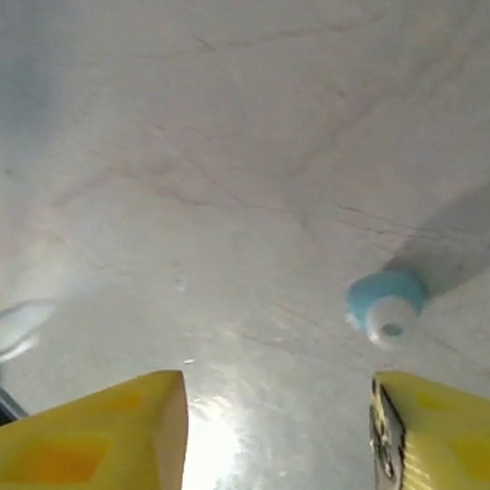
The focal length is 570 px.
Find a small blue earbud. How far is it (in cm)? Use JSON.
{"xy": [386, 305], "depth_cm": 13.6}
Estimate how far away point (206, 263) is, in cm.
20.6
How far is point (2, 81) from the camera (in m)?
0.278
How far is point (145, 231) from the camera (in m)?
0.227
